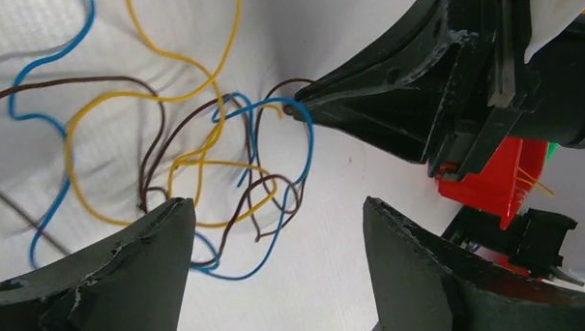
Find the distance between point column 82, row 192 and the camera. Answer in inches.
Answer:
6.7
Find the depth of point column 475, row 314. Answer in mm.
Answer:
64
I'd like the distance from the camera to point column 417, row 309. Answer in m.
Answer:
0.091
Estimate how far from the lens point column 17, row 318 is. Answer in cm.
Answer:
5.1
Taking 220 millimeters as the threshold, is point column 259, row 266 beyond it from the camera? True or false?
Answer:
True.
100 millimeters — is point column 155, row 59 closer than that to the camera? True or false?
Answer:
False.
